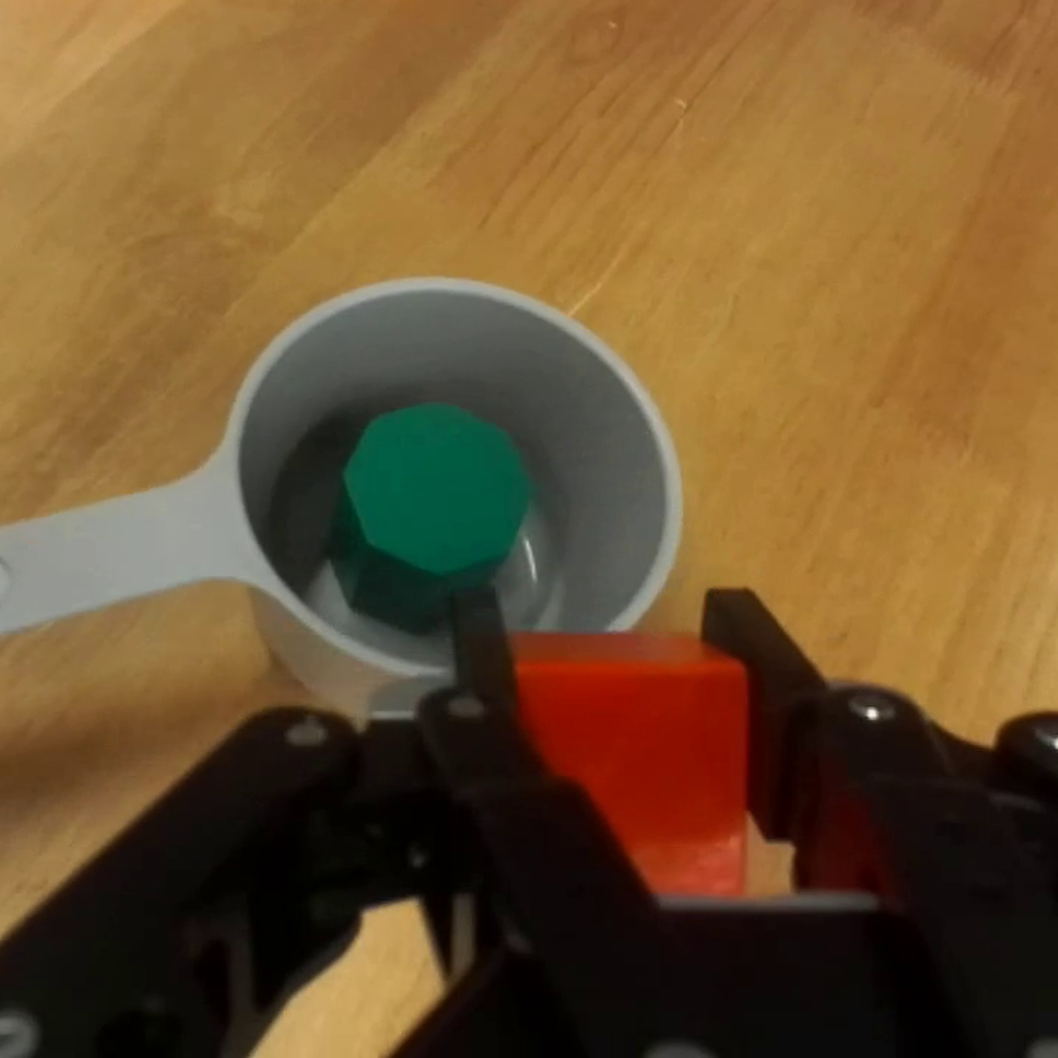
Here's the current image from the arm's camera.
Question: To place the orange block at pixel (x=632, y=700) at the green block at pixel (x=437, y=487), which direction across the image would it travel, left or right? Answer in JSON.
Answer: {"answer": "left"}

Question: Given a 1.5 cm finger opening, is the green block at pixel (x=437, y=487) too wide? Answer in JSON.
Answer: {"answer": true}

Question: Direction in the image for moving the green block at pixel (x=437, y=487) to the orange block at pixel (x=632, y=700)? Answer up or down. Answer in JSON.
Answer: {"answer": "down"}

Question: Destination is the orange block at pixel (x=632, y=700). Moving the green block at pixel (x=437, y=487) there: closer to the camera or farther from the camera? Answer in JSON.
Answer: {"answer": "closer"}

